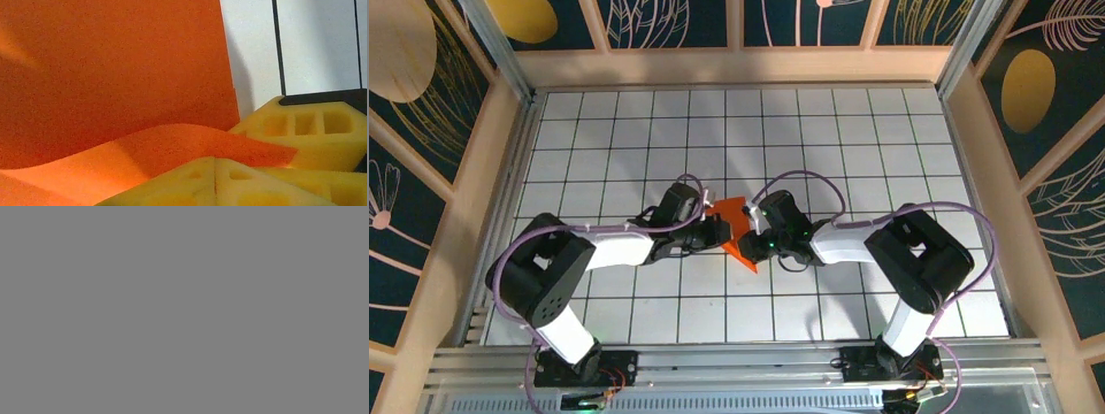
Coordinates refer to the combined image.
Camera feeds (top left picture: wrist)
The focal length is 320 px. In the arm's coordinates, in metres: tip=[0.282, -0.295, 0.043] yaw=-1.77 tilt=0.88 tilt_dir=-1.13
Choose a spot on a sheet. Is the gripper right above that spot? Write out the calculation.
Sheet: at (86, 7)
Where the gripper would land: (168, 160)
Offset right in the image ~ -0.024 m
Offset up in the image ~ 0.050 m
Image right, in the arm's axes = (cos(yaw), sin(yaw)) = (cos(-1.77), sin(-1.77)) = (-0.198, -0.980)
Image up, in the arm's axes = (-sin(yaw), cos(yaw)) = (0.980, -0.198)
Move = offset right * image right + offset up * image up = -0.024 * (-0.198, -0.980) + 0.050 * (0.980, -0.198) = (0.054, 0.014) m
New position = tip + move = (0.282, -0.295) + (0.054, 0.014) = (0.336, -0.281) m
Length of the move = sqrt(0.054**2 + 0.014**2) = 0.056 m
Lined up (within 0.02 m)? 0.056 >= 0.02, so no
